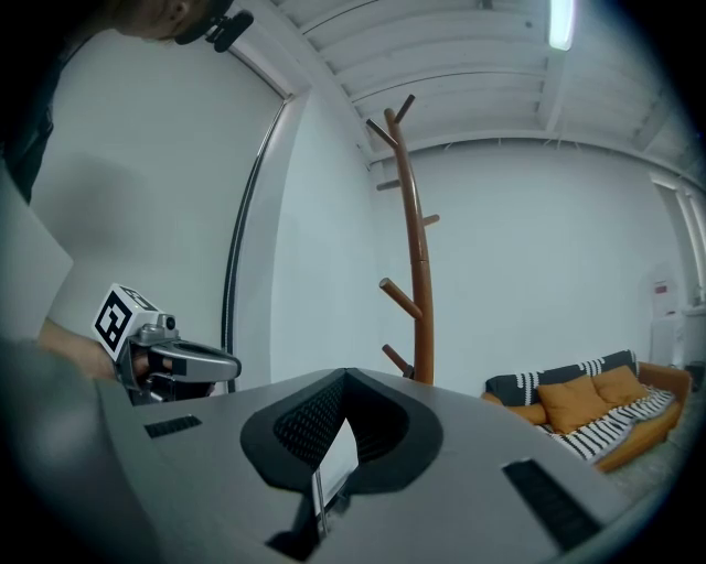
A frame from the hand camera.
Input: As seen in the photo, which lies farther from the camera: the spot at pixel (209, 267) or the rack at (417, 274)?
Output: spot at pixel (209, 267)
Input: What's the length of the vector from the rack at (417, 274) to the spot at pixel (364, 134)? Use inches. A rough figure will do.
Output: 61
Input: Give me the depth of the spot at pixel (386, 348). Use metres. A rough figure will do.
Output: 0.31
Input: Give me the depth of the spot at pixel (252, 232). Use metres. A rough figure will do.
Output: 0.54
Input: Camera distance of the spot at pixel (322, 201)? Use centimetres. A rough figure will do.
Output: 71
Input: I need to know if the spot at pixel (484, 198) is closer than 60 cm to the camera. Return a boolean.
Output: false
